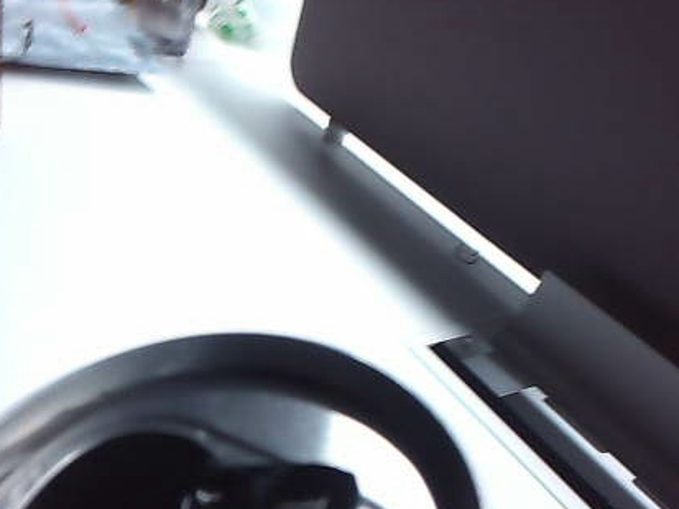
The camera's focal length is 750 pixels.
Which is closer: point [63, 253], point [318, 137]?
Point [63, 253] is closest.

How far does the camera sit from point [181, 256]?
Roughly 0.527 meters from the viewpoint.

how far away is point [168, 23] from the camera in this shot
0.865 meters from the camera.

Compared with point [577, 383], is point [63, 48] farther from the camera? Answer yes or no.
Yes.

